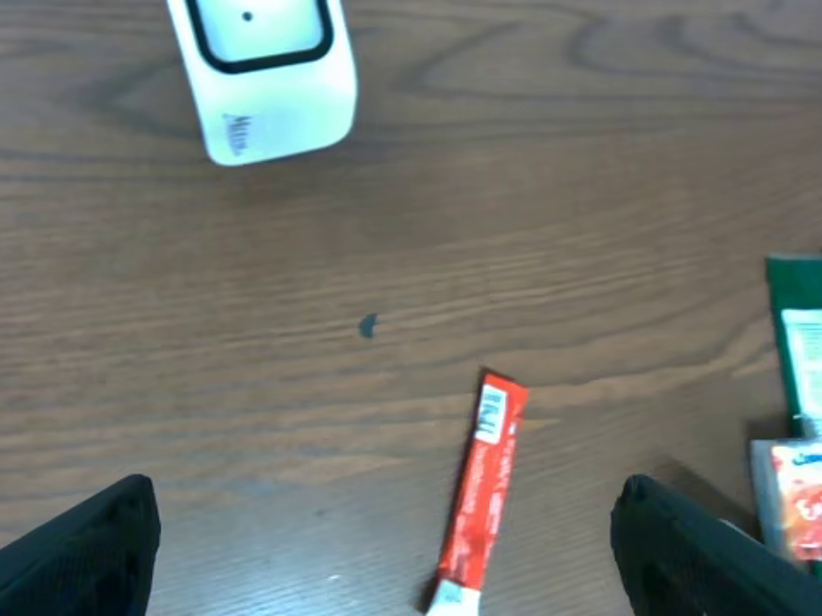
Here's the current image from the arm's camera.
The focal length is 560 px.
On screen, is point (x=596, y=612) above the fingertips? No.
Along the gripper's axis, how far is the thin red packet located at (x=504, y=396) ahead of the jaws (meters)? 0.216
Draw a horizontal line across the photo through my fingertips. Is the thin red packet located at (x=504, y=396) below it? No.
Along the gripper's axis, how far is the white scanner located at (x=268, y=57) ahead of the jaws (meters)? 0.249
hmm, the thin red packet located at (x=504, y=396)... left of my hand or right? right
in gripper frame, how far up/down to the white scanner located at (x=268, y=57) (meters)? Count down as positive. -0.063
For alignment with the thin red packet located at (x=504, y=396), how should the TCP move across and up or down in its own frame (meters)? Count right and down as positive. [0.075, 0.129]
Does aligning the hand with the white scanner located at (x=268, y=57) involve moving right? No.
